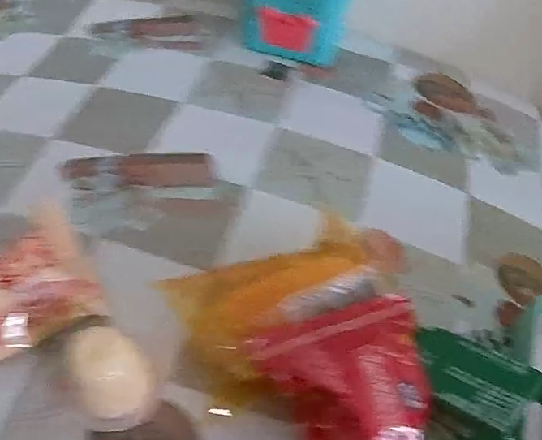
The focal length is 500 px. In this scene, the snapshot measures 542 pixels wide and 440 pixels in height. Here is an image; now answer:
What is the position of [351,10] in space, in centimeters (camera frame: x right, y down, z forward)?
(7.4, -18.6, 40.7)

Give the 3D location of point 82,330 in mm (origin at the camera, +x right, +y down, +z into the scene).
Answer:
(-92, 52, 226)

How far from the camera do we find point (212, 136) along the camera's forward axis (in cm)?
31.7

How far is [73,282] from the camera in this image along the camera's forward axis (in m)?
0.22

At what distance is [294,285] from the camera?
20.3 centimetres

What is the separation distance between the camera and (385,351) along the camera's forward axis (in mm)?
189

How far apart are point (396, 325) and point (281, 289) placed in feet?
0.17

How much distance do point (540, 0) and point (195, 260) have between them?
350mm

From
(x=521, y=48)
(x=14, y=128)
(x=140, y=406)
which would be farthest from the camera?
(x=521, y=48)

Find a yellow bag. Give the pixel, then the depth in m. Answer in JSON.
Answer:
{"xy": [272, 299], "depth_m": 0.199}

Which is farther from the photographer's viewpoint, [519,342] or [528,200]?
[528,200]

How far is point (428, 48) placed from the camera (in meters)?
0.41

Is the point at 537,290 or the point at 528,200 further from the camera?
the point at 528,200

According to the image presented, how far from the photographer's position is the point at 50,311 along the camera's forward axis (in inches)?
8.12

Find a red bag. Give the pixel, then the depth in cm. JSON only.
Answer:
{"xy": [353, 396], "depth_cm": 17.6}

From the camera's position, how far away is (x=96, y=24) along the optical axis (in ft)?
1.30

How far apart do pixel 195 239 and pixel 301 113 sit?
0.13 meters

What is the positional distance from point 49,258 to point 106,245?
4.8 cm

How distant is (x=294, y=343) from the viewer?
18.9 centimetres

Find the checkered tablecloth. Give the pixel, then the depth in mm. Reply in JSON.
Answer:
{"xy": [109, 136], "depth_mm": 309}

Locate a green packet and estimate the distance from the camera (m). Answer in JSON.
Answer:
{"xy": [483, 380], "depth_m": 0.193}
